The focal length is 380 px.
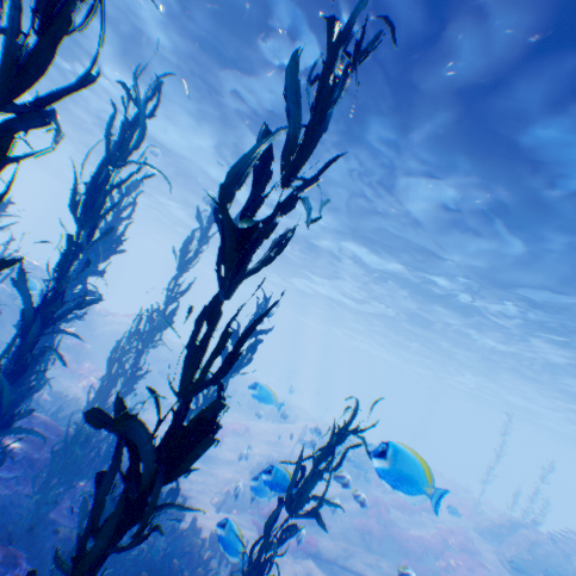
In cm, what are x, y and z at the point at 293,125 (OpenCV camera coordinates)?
(4, -115, 274)

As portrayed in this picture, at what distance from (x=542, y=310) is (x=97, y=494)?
1859cm

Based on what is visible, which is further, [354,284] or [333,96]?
[354,284]

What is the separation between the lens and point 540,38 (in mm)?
6655

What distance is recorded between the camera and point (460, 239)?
14295 millimetres

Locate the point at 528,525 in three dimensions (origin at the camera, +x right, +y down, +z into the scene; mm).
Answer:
(12731, 12590, 20162)

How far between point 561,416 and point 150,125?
1684 inches

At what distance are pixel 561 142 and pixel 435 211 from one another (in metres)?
5.08

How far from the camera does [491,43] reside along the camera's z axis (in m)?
7.12

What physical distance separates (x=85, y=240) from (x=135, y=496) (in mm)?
3431

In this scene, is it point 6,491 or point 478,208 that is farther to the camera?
point 478,208

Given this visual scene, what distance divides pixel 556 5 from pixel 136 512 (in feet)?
28.4

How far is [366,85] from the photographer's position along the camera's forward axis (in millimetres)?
9489

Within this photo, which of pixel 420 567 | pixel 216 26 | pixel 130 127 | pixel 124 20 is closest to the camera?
pixel 130 127

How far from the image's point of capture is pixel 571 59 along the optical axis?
264 inches

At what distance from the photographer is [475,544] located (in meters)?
19.7

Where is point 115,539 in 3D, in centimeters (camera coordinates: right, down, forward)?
(-124, 180, 266)

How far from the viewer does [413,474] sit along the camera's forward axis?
11.7ft

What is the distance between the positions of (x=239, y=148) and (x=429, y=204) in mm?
8107

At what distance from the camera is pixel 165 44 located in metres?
11.9

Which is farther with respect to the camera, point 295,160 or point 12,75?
point 295,160

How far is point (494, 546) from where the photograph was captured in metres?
20.7

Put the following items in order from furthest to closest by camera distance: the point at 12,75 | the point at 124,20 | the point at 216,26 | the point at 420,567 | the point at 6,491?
the point at 420,567
the point at 124,20
the point at 216,26
the point at 6,491
the point at 12,75
